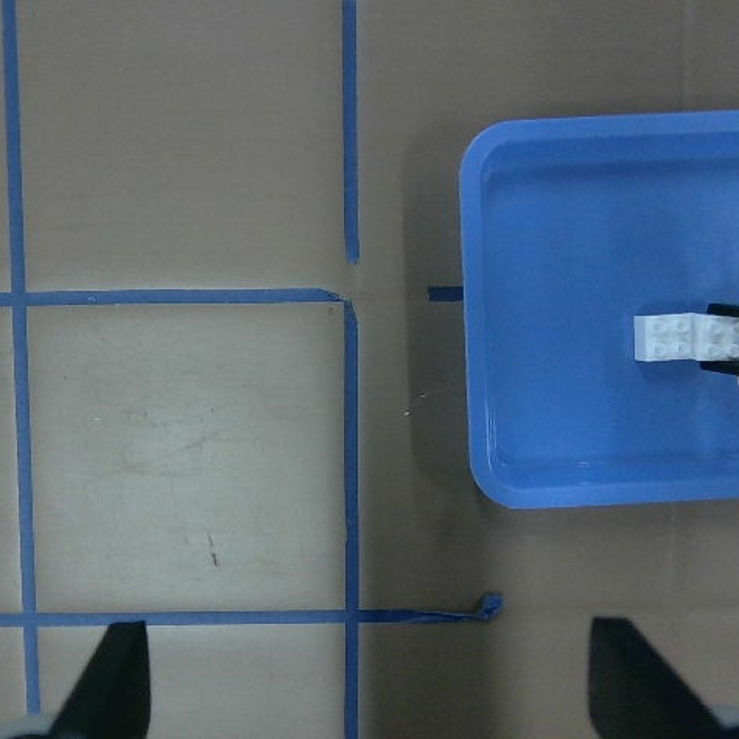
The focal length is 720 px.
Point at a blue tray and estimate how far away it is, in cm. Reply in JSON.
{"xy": [601, 221], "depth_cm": 52.0}
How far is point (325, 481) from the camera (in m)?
0.536
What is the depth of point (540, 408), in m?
0.530
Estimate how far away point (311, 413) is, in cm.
53.2
